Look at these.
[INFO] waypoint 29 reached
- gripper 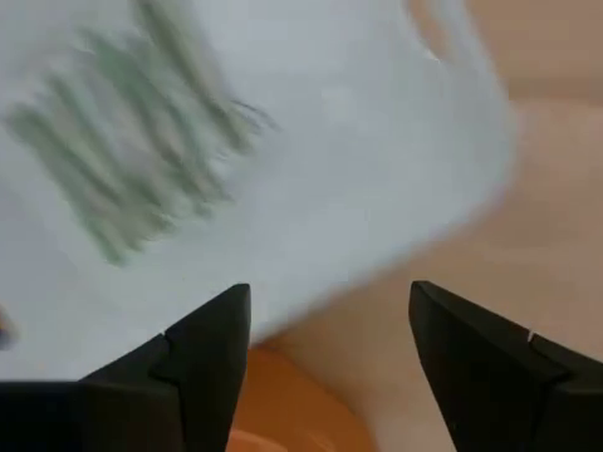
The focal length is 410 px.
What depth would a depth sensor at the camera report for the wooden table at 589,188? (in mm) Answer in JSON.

{"answer_mm": 195}

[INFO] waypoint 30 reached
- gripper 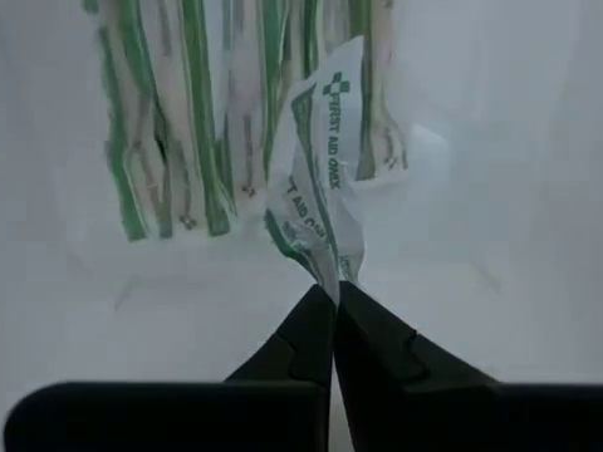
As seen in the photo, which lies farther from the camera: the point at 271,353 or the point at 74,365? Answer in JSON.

{"answer": "point at 74,365"}

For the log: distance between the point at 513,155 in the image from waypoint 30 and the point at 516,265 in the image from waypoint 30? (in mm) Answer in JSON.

{"answer_mm": 50}

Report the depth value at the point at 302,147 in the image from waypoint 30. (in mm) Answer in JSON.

{"answer_mm": 105}

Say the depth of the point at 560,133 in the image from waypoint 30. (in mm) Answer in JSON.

{"answer_mm": 146}

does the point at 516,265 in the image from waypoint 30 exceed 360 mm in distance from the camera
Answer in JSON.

{"answer": false}

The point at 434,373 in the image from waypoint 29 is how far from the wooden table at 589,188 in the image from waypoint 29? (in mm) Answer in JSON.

{"answer_mm": 156}

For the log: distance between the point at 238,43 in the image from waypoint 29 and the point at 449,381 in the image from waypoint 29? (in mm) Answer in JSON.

{"answer_mm": 153}

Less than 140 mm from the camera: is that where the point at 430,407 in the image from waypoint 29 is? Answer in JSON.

{"answer": false}

